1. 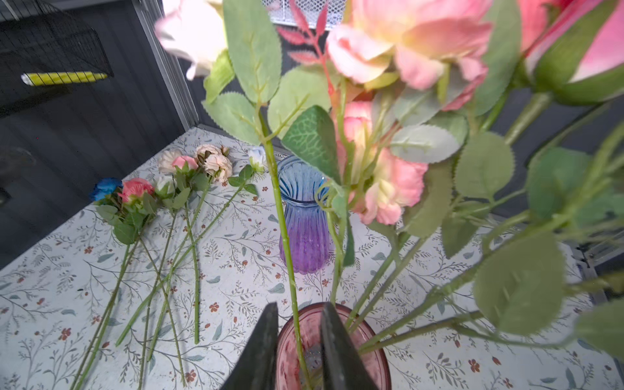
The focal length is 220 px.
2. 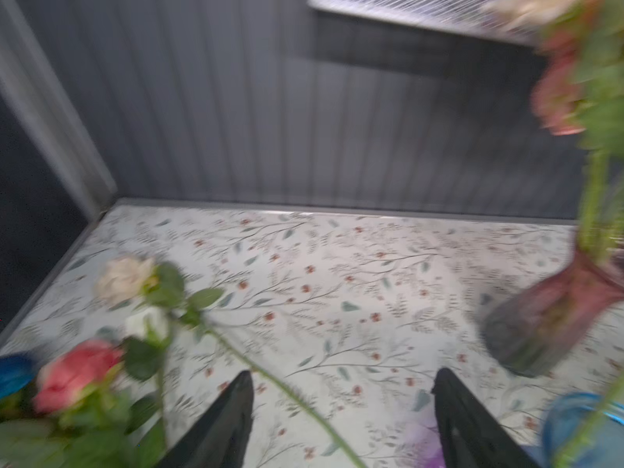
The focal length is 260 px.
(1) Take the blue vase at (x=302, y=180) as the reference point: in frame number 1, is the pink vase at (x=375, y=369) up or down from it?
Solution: down
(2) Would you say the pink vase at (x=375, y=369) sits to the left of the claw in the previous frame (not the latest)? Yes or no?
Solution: no
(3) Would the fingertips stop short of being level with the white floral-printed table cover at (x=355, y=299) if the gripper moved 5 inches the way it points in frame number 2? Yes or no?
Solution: yes
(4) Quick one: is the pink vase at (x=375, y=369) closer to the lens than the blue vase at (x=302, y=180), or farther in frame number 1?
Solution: closer
